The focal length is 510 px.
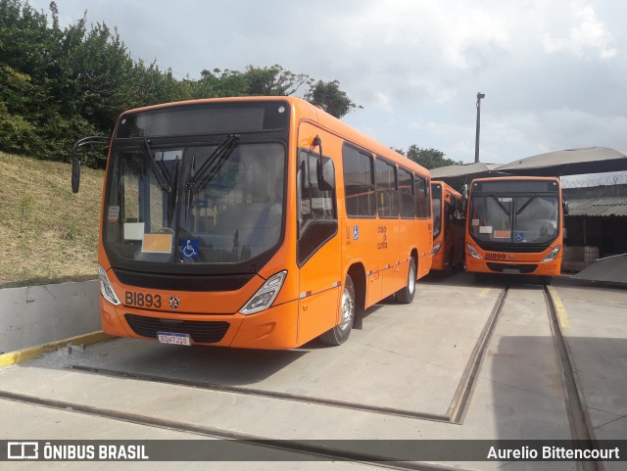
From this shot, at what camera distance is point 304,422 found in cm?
436

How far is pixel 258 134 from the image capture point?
539 centimetres

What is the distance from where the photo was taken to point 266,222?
17.0ft

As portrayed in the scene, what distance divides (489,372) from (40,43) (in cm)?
1605

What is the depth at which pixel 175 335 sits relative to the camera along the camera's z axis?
534 cm

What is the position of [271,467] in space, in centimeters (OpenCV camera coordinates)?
(-29, 163, 360)

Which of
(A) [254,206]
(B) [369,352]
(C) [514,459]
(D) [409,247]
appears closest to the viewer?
(C) [514,459]

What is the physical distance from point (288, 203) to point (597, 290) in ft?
37.1

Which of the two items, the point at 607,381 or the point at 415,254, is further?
the point at 415,254

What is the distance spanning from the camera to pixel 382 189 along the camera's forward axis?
8.48 metres

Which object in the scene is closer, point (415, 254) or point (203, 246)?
point (203, 246)

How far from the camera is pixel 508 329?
26.6 feet

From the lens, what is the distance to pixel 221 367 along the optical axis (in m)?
5.95

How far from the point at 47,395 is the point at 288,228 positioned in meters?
2.86

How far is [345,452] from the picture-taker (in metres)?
3.81

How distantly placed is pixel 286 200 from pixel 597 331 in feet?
19.0

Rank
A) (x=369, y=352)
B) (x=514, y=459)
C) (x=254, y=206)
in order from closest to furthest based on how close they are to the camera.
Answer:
(x=514, y=459) < (x=254, y=206) < (x=369, y=352)

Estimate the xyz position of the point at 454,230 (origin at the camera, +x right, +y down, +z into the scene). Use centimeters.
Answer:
(466, -16, 1694)

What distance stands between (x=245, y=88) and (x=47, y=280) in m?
27.8

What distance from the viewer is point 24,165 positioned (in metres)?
14.3

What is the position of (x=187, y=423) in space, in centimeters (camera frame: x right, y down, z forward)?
(-106, 158, 430)

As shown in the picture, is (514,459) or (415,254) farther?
(415,254)

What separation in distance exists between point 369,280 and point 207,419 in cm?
368
